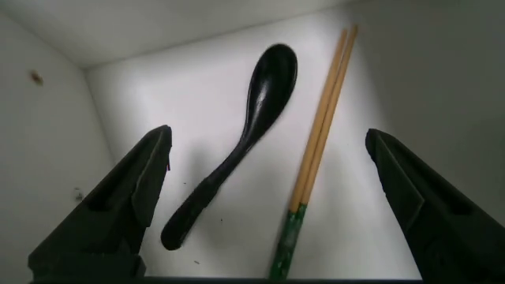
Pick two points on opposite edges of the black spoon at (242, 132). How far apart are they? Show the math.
Physical span ≈ 16.8 cm
Opposite edges: (178, 248), (290, 49)
Apparent span = √((290 − 178)² + (248 − 49)²) = 228 px
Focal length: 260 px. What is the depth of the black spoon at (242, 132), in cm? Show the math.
Depth = focal length × physical span / apparent span = 260 × 16.8 / 228 = 19.2 cm
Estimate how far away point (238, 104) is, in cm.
20.4
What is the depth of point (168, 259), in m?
0.191
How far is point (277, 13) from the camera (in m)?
0.202
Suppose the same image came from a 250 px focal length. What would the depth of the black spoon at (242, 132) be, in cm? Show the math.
Depth = focal length × physical span / apparent span = 250 × 16.8 / 228 = 18.4 cm
